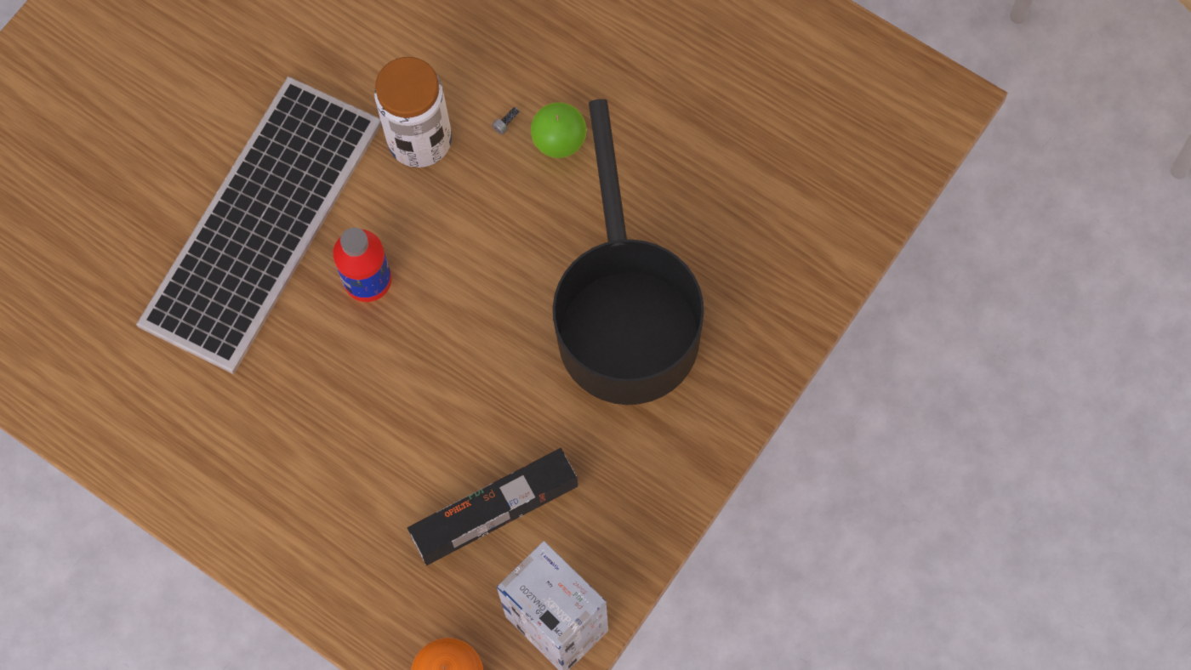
1. Work out how far the spot at pixel column 286, row 178 is from the camera's viewpoint.
2.51 meters
2. Can you tell how far the box near column 493, row 506 is from the camera?
2.34 meters
3. Where along the depth axis is the spot at pixel column 1128, row 169, counting from the camera?
3.49 meters
4. depth of the keyboard near column 259, row 224
2.49 meters
5. At what distance from the camera does the spot at pixel column 232, row 633 appear?
3.27 meters
